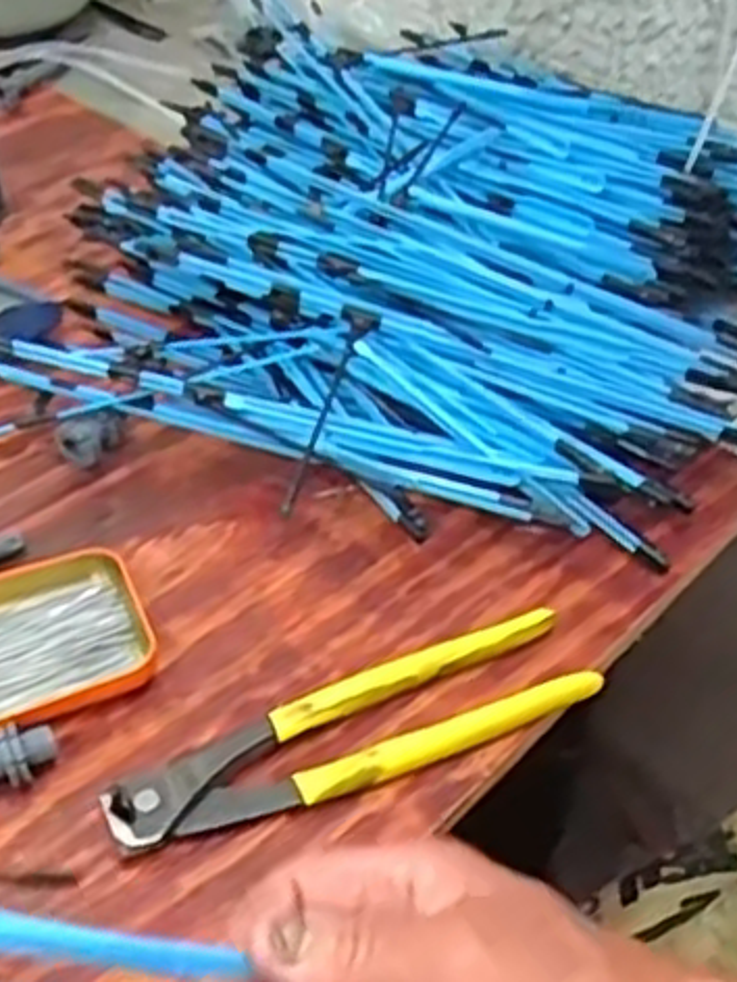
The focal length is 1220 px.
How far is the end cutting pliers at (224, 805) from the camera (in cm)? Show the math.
Edge pixels: (123, 850), (592, 671)
Real size across the view ≈ 20.3 cm
Size in the image = √((592 - 123)² + (850 - 671)²) = 502 px
Depth = focal length × real size / size in the image = 1220 × 20.3 / 502 = 49.3 cm
